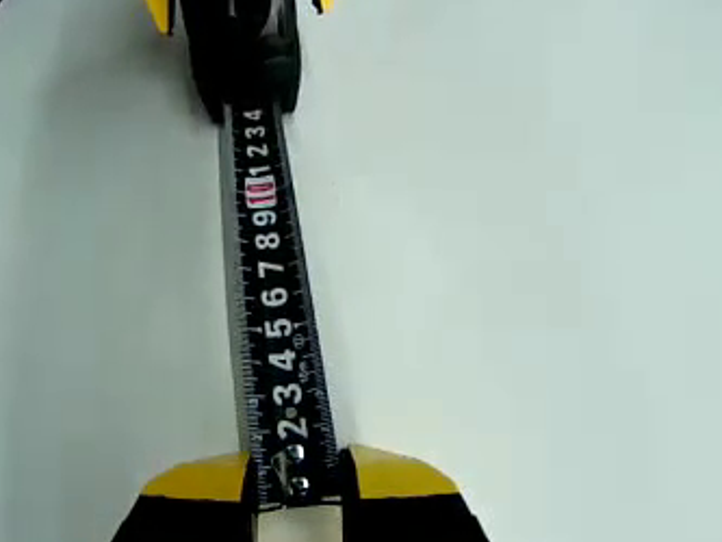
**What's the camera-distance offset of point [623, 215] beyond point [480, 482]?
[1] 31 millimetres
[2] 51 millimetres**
[2]

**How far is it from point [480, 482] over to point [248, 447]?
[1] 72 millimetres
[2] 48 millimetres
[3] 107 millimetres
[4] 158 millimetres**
[1]

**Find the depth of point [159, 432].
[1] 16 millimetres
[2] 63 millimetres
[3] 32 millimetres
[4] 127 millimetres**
[4]

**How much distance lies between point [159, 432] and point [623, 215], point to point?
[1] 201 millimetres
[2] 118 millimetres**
[1]

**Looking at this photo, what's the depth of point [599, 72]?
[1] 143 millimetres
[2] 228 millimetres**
[2]

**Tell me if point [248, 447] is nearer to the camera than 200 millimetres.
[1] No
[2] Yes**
[2]

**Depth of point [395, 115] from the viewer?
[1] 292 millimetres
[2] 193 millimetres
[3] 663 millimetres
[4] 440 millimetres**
[2]

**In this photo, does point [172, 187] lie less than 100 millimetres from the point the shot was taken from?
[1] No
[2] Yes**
[1]

